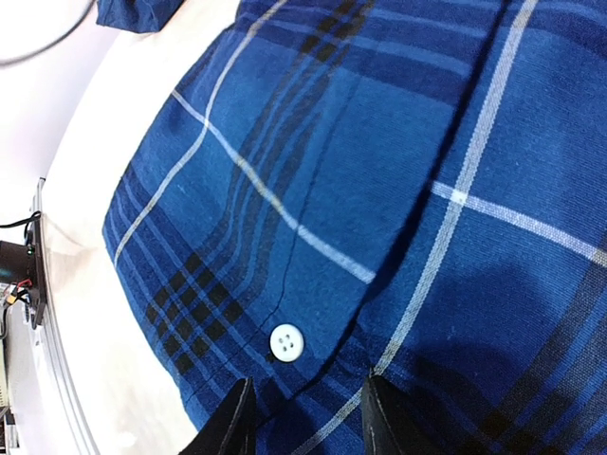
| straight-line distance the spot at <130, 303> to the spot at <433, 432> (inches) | 5.6 |
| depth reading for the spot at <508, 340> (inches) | 2.4 |
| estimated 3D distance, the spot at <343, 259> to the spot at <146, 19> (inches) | 14.6 |
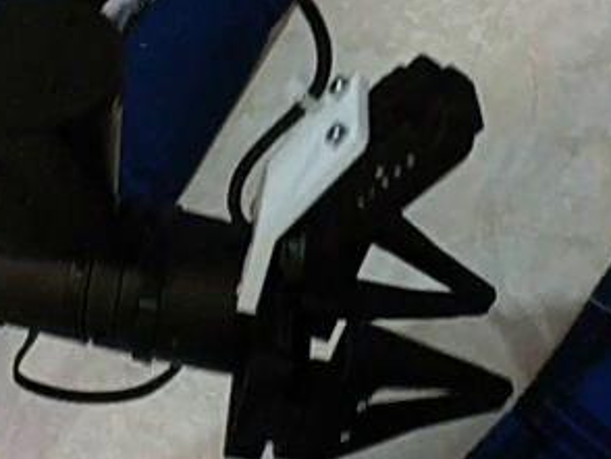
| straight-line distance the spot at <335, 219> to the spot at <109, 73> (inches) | 3.1 |
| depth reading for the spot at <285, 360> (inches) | 8.7 |
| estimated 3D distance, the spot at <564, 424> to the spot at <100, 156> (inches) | 8.8 |
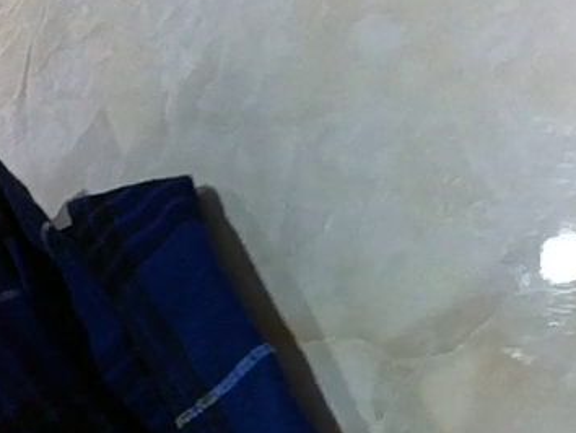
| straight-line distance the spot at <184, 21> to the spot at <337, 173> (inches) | 3.9 |
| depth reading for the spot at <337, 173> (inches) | 5.8 |
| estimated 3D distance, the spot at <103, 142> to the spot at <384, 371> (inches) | 5.8 |
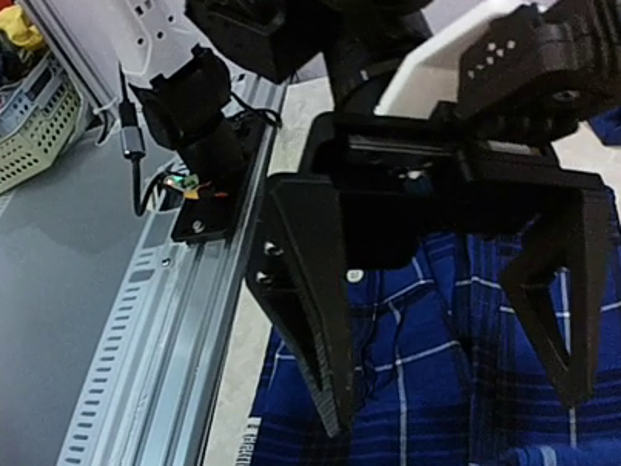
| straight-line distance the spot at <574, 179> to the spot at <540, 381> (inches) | 6.4 |
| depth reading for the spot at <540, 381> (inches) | 11.6 |
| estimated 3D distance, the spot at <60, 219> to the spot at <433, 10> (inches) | 21.4 |
